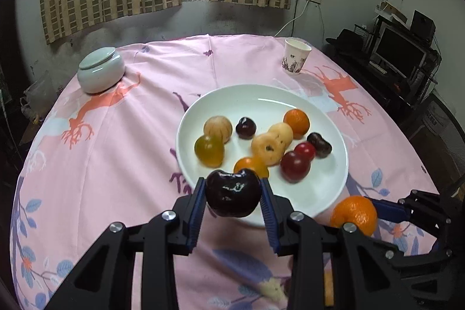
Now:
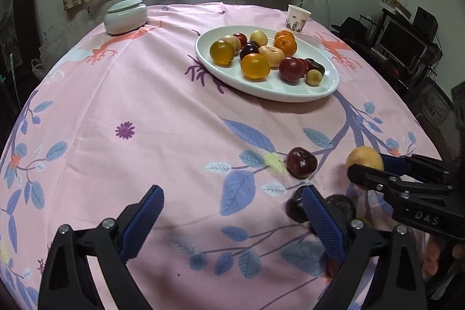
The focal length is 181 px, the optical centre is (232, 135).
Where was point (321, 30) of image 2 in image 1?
[321, 63]
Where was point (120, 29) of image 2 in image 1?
[95, 88]
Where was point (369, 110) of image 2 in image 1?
[376, 182]
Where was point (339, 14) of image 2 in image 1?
[333, 26]
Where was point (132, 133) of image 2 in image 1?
hidden
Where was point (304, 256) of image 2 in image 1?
out of view
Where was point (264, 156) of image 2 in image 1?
[260, 288]
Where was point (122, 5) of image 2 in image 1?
[95, 58]
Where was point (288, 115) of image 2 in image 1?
hidden
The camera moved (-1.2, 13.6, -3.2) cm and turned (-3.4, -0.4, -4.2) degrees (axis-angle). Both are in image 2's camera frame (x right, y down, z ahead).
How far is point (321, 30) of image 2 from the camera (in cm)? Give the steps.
Same point in image 1: (321, 63)
Lens distortion: too large to triangulate
Estimated depth ≈ 51.7 cm
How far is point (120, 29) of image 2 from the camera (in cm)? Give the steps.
Same point in image 1: (95, 88)
Lens distortion: too large to triangulate
Estimated depth ≈ 36.5 cm
